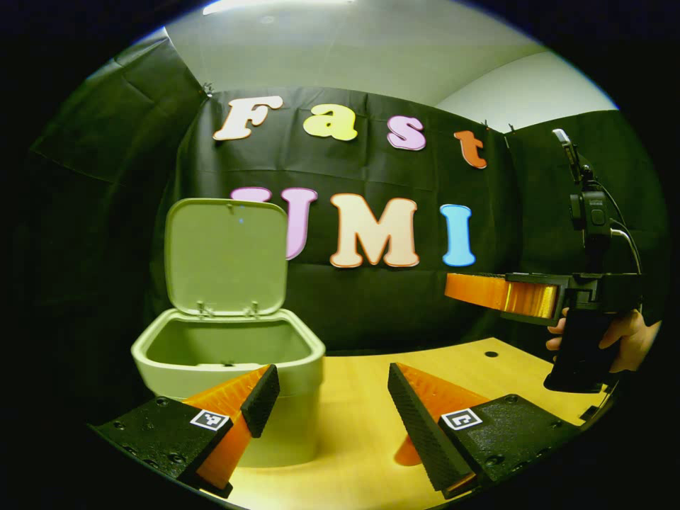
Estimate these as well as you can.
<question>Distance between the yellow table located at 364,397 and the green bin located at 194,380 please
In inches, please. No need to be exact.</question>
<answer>My estimate is 15 in.</answer>
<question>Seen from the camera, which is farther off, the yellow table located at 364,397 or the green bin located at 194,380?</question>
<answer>The yellow table, by depth.</answer>
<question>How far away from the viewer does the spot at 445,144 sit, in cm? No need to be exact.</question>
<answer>84 cm from the camera.</answer>
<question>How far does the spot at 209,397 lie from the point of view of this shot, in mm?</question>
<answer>The spot at 209,397 sits about 76 mm away.</answer>
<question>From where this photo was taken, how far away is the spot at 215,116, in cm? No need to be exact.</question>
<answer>Around 71 cm.</answer>
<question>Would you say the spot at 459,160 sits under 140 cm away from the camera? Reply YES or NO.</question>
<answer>YES</answer>
